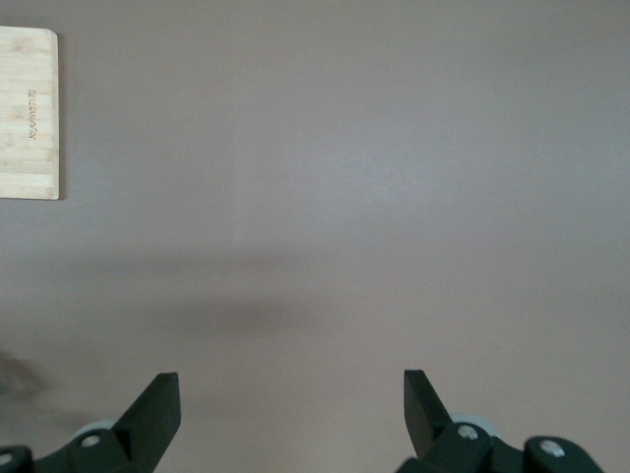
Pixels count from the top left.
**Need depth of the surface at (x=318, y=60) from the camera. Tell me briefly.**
I'd say 55.6 cm.

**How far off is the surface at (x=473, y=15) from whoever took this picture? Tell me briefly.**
Roughly 55.4 cm.

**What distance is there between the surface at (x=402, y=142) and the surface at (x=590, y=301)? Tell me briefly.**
About 38.4 cm.

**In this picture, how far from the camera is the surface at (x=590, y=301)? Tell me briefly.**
58.8 cm or so.

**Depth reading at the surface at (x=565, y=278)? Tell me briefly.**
That's 58.5 cm.

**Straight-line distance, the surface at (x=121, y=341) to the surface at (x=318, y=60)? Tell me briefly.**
Close to 51.8 cm.

